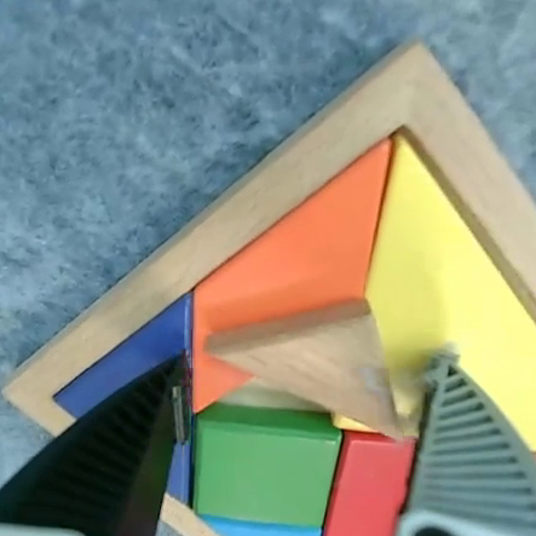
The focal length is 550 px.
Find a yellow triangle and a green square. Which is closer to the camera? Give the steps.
Yellow triangle: pixel (437, 293), depth ≈ 11.2 cm
Green square: pixel (265, 462), depth ≈ 13.9 cm
Comparison: 11.2 < 13.9
Closer to the camera: yellow triangle
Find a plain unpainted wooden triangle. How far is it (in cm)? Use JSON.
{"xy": [322, 353], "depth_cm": 11.5}
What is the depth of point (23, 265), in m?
0.128
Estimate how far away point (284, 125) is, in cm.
10.8
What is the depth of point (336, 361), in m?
0.116
